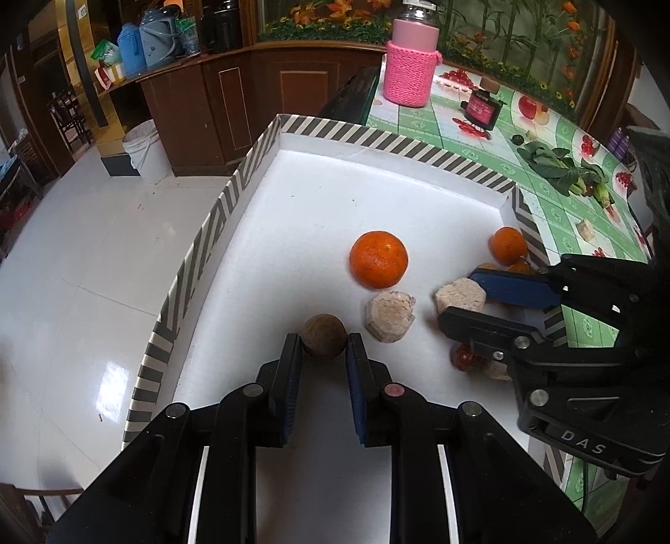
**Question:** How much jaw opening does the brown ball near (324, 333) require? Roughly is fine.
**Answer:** ~0.02 m

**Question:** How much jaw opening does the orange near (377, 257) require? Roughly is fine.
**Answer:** ~0.03 m

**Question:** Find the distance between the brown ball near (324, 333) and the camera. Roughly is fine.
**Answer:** ~0.11 m

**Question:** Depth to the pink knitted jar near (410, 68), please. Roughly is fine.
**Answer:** ~0.27 m

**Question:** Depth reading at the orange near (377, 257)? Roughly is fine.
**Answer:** ~0.13 m

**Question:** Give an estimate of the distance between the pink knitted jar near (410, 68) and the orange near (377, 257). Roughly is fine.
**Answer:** ~0.33 m

